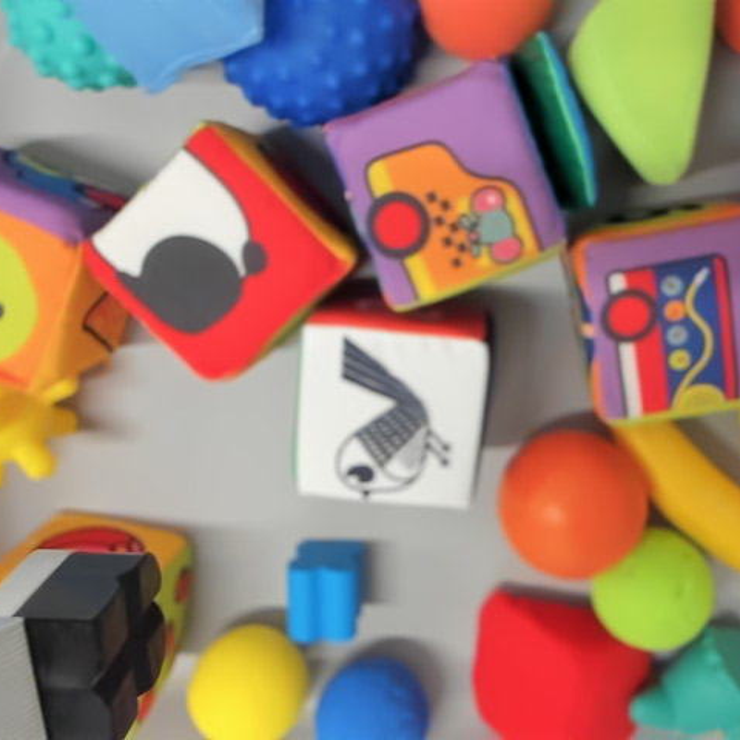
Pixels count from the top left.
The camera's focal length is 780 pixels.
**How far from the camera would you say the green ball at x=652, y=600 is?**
Roughly 37.8 cm from the viewpoint.

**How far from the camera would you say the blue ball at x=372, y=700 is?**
Roughly 40.4 cm from the viewpoint.

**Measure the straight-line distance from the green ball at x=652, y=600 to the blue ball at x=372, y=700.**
About 15.3 cm, straight-line.

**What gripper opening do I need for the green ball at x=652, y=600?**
I'd put it at 6.0 cm.

